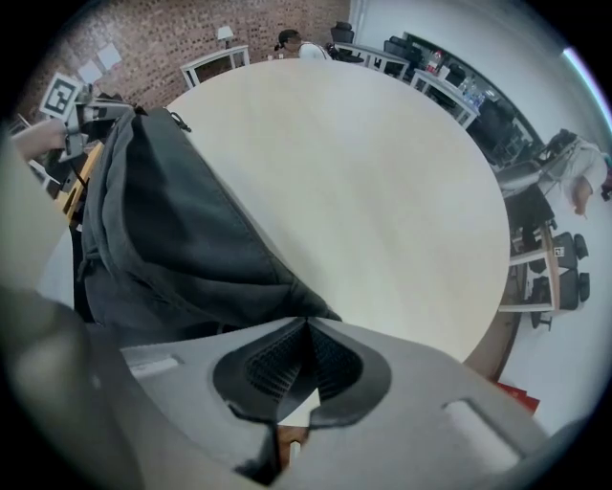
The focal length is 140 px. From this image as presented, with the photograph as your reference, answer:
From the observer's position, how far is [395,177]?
0.18 m

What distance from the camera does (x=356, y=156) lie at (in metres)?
0.18

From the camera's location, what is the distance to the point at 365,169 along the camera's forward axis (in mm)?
182

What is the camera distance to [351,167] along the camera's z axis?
183mm
